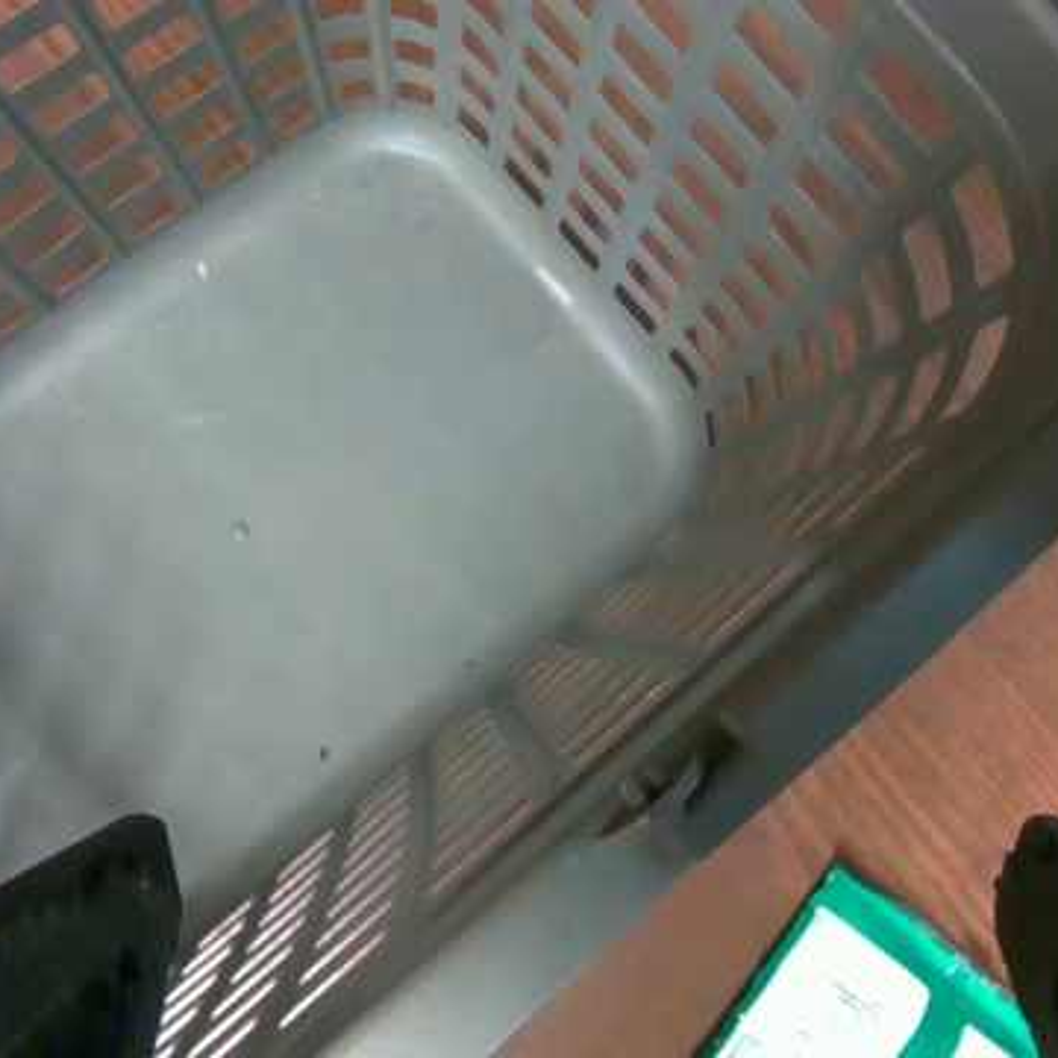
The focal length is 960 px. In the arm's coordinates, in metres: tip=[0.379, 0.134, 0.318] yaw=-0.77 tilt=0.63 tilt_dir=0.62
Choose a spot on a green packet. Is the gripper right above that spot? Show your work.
Green packet: at (862, 988)
Where the gripper would land: (484, 730)
Gap right in the picture ≈ 0.164 m
Gap up in the picture ≈ -0.109 m
Picture right, in the arm's axes = (cos(yaw), sin(yaw)) = (cos(-0.77), sin(-0.77)) = (0.718, -0.696)
Picture up, in the arm's axes = (-sin(yaw), cos(yaw)) = (0.696, 0.718)
Move = gap right · picture right + gap up · picture up = 0.164 · (0.718, -0.696) + (-0.109) · (0.696, 0.718) = (0.042, -0.192) m
Goal = tip + move = (0.379, 0.134) + (0.042, -0.192) = (0.421, -0.058) m
Length of the move = √(0.042² + (-0.192)²) = 0.197 m
Lined up (within 0.02 m)? 0.197 ≥ 0.02, so no
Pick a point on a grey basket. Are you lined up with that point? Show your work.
Grey basket: at (327, 515)
Where the gripper would land: (484, 730)
Gap right in the picture ≈ -0.069 m
Gap up in the picture ≈ 0.089 m
Picture right, in the arm's axes = (cos(yaw), sin(yaw)) = (cos(-0.77), sin(-0.77)) = (0.718, -0.696)
Picture up, in the arm's axes = (-sin(yaw), cos(yaw)) = (0.696, 0.718)
Move = gap right · picture right + gap up · picture up = -0.069 · (0.718, -0.696) + 0.089 · (0.696, 0.718) = (0.012, 0.112) m
Goal = tip + move = (0.379, 0.134) + (0.012, 0.112) = (0.391, 0.246) m
Length of the move = √(0.012² + 0.112²) = 0.113 m
Lined up (within 0.02 m)? 0.113 ≥ 0.02, so no
